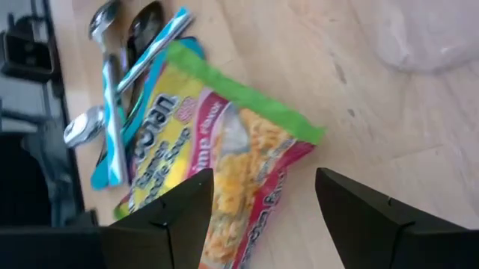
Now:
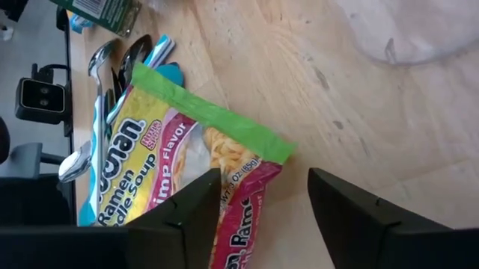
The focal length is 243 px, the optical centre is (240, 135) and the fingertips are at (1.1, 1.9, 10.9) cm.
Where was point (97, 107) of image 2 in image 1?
[106, 74]
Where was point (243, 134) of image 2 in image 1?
[277, 117]
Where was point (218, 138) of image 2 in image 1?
[255, 118]
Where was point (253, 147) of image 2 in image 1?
[288, 128]
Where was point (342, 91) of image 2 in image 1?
[356, 86]
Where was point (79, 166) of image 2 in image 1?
[89, 131]
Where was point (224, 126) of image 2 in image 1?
[258, 108]
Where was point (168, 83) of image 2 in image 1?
[202, 63]
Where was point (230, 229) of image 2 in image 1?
[266, 192]
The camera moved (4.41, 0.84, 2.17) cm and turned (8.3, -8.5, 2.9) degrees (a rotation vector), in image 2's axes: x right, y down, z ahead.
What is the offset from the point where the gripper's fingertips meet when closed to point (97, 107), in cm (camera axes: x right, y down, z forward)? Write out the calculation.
In image 1: (106, 74)
Lens distortion: small
Without the rotation = (106, 74) rotated by (-8.3, 8.5, -2.9) degrees = (150, 118)
Parallax in x = 150 - 97 = 53 px
Pixels from centre = 150 - 240 = -90 px
Depth = (focal length × move right - pixels from centre × move ahead) / parallax = (243 × 4.41 - (-90) × 2.17) / 53 = (1071.63 - (-195.3)) / 53 = 1266.93 / 53 = 23.9 cm
Right of the camera ≈ -14.3 cm
Down from the camera ≈ -2.7 cm
From the fingertips = (right, down, depth) - fingertips = (-14.3, -2.7, 23.9) - (1.1, 1.9, 10.9) = (-15.4, -4.6, 13.0) cm
Between the fingers? no
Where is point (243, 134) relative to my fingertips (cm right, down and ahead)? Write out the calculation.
In image 1: (277, 117)
Lens distortion: small
Without the rotation = (277, 117) rotated by (-8.3, 8.5, -2.9) degrees = (315, 149)
Parallax in x = 315 - 243 = 72 px
Pixels from centre = 315 - 240 = 75 px
Depth = (focal length × move right - pixels from centre × move ahead) / parallax = (243 × 4.41 - 75 × 2.17) / 72 = (1071.63 - 162.75) / 72 = 908.88 / 72 = 12.6 cm
Right of the camera = (x - centre x) × depth / focal length = (243 - 240) × 12.6 / 243 = 0.2 cm
Down from the camera = (y - centre y) × depth / focal length = (134 - 135) × 12.6 / 243 = -0.1 cm
From the fingertips = (right, down, depth) - fingertips = (0.2, -0.1, 12.6) - (1.1, 1.9, 10.9) = (-0.9, -2.0, 1.7) cm
Between the fingers? no
